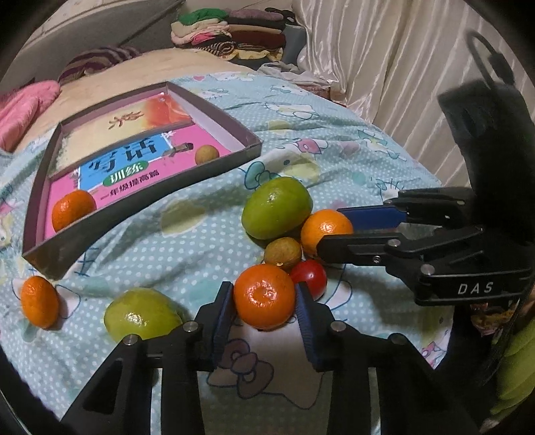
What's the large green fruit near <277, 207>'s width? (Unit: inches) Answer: Probably around 2.1 in.
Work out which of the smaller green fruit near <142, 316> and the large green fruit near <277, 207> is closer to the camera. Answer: The closer one is the smaller green fruit.
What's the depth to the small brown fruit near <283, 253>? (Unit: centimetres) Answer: Looks like 13.8 cm.
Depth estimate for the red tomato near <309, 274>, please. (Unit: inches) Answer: That's 5.0 in.
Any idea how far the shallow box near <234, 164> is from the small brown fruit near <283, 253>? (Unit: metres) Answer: Looks like 0.078 m.
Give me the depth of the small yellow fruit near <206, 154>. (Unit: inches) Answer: Somewhere near 6.4 in.
